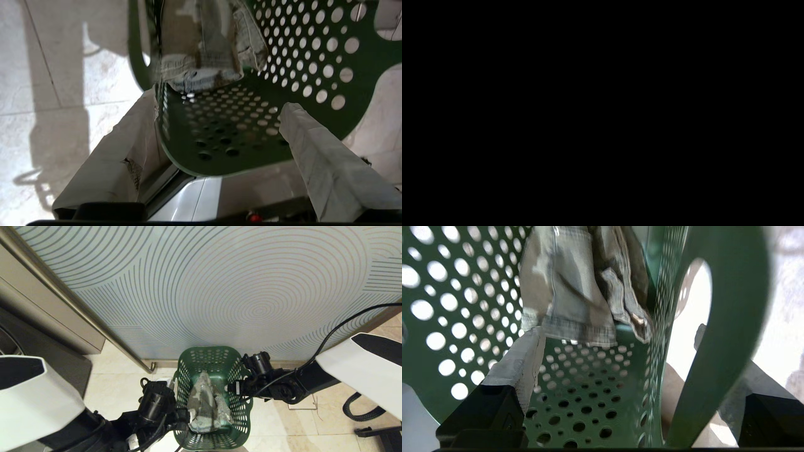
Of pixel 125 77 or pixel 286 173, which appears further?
pixel 125 77

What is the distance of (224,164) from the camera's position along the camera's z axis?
0.270 metres

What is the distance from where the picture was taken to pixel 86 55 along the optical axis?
0.462 metres

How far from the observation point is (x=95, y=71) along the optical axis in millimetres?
473

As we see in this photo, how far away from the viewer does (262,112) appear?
1.256 feet

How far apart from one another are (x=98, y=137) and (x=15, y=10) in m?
0.307

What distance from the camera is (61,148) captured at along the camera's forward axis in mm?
510

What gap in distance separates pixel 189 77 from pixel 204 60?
101mm

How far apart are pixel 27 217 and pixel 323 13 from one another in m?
0.818

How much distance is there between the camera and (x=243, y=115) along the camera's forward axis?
1.249 ft

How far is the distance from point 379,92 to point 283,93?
0.478m

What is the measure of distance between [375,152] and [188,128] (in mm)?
771

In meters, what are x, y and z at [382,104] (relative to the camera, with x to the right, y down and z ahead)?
(0.587, -0.035, 0.668)

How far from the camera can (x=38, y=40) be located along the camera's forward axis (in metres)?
0.433

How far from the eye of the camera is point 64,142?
1.664 ft

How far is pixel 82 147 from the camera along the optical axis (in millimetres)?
521

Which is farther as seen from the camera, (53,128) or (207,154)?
(53,128)

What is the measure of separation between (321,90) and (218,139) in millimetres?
182

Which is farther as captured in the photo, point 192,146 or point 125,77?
point 125,77

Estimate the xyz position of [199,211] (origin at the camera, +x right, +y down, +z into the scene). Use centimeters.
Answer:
(-0.4, 16.3, 34.9)

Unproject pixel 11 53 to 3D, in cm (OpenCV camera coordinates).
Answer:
(-39.6, -12.8, 42.7)
